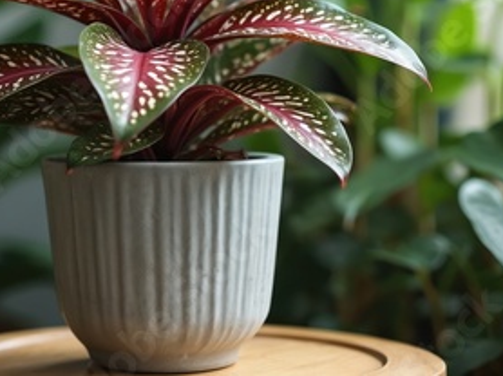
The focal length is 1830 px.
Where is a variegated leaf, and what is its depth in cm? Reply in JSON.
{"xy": [312, 29], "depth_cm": 103.4}
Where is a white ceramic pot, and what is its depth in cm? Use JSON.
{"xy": [165, 259], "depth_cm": 103.9}
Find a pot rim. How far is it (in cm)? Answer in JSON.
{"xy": [180, 161], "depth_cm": 106.6}
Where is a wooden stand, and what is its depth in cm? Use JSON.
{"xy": [254, 355], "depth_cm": 113.3}
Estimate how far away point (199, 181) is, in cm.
104.2
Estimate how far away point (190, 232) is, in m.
1.042
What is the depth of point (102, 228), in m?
1.048
